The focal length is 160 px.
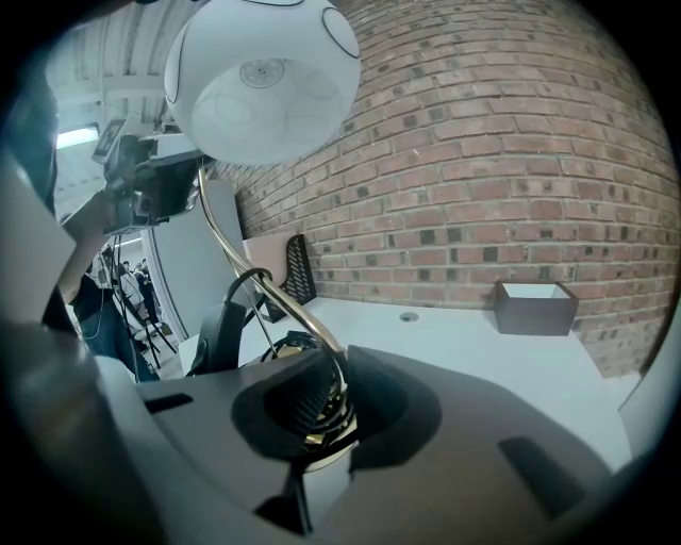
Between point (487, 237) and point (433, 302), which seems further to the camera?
point (433, 302)

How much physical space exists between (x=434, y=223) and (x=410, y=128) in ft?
0.95

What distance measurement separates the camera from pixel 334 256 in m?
0.65

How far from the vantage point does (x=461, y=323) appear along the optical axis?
1.226 ft

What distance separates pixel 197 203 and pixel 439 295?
46.85 inches

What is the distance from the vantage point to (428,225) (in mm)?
425

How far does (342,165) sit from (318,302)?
0.56m

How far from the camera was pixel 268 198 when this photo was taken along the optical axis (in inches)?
30.03

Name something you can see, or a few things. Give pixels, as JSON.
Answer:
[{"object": "white globe", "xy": [262, 80]}]

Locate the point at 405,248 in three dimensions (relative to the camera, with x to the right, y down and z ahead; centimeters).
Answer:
(20.5, -7.2, 48.3)

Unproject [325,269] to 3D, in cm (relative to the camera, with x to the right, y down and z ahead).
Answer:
(-6.9, -0.7, 69.7)

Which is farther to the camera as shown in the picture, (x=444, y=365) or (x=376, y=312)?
(x=376, y=312)

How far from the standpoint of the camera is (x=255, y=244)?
1.819 ft

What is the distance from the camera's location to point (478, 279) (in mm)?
385

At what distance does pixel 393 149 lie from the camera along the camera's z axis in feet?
1.32

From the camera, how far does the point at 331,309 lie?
624 mm

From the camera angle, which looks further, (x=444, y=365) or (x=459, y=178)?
(x=459, y=178)

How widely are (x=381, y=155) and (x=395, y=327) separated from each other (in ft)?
1.71
